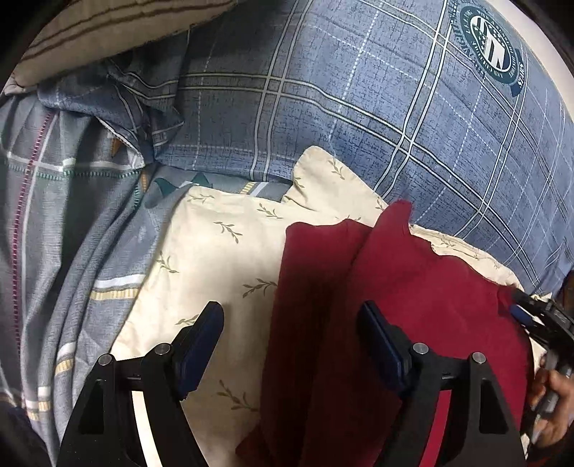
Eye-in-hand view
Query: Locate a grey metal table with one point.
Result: can't see any grey metal table
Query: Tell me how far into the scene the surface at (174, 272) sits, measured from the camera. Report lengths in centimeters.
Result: 13.6
